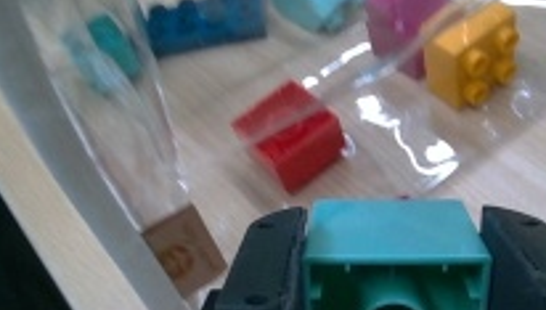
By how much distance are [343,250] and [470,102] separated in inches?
6.23

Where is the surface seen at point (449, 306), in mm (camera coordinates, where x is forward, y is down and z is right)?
(89, 24, 28)

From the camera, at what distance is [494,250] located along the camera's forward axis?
0.089 metres

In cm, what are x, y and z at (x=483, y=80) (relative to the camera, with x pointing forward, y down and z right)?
(22.5, -3.0, 8.4)

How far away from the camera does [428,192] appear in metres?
0.214

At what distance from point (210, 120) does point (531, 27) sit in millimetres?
150

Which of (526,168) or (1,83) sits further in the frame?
(526,168)

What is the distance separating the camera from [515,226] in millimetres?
89

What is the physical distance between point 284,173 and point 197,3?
5.02 inches

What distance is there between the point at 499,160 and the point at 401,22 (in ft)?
0.221

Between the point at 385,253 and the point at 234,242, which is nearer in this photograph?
the point at 385,253

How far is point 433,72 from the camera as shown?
0.751ft

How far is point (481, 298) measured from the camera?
8.5 centimetres

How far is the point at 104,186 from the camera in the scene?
0.153m

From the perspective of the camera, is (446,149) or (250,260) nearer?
(250,260)

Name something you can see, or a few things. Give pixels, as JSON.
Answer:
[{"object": "clear plastic bag", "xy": [22, 64]}]

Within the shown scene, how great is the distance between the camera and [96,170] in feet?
0.493

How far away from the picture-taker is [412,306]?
0.085m
